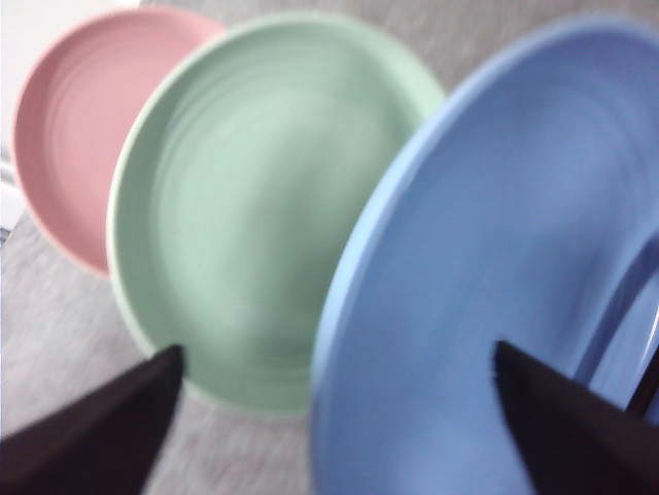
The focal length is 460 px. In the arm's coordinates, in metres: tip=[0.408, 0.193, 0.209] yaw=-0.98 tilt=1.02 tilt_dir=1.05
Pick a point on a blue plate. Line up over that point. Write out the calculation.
Blue plate: pixel (494, 249)
Spot straight below the gripper: (351, 362)
Gap right in the picture ≈ 0.034 m
Gap up in the picture ≈ 0.041 m
Picture right, in the arm's axes = (cos(yaw), sin(yaw)) = (cos(-0.98), sin(-0.98)) = (0.557, -0.830)
Picture up, in the arm's axes = (-sin(yaw), cos(yaw)) = (0.830, 0.557)
Move = gap right × picture right + gap up × picture up = 0.034 × (0.557, -0.830) + 0.041 × (0.830, 0.557) = (0.053, -0.005) m
New position = tip + move = (0.408, 0.193) + (0.053, -0.005) = (0.461, 0.188) m
Length of the move = √(0.053² + (-0.005)²) = 0.053 m
Lined up already (within 0.02 m)? 0.053 ≥ 0.02, so no
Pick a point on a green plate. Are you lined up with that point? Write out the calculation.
Green plate: pixel (248, 228)
Spot straight below the gripper: (351, 362)
Gap right in the picture ≈ -0.083 m
Gap up in the picture ≈ 0.087 m
Picture right, in the arm's axes = (cos(yaw), sin(yaw)) = (cos(-0.98), sin(-0.98)) = (0.557, -0.830)
Picture up, in the arm's axes = (-sin(yaw), cos(yaw)) = (0.830, 0.557)
Move = gap right × picture right + gap up × picture up = -0.083 × (0.557, -0.830) + 0.087 × (0.830, 0.557) = (0.026, 0.117) m
New position = tip + move = (0.408, 0.193) + (0.026, 0.117) = (0.434, 0.310) m
Length of the move = √(0.026² + 0.117²) = 0.120 m
Lined up (within 0.02 m)? 0.120 ≥ 0.02, so no
